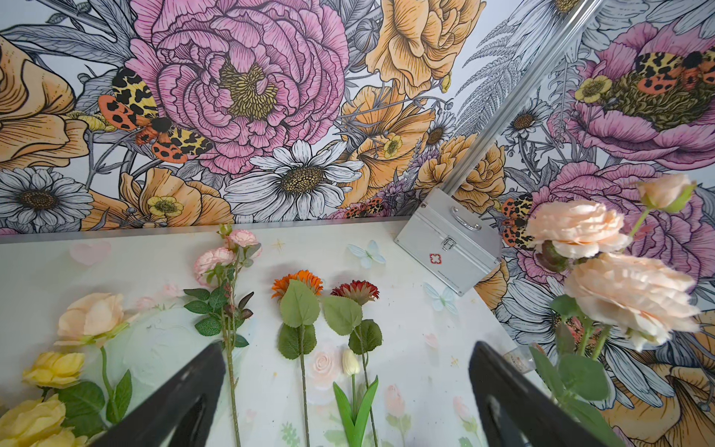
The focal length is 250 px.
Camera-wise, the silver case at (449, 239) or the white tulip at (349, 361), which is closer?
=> The white tulip.
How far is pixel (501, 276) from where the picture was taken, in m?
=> 0.799 metres.
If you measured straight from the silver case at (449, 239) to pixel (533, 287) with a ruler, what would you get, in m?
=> 0.286 metres.
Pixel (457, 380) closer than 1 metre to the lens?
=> Yep.
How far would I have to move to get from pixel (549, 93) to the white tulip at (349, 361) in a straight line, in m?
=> 0.808 metres.
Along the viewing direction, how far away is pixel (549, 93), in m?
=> 0.677 metres.
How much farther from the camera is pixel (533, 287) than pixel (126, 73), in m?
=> 0.380 metres.
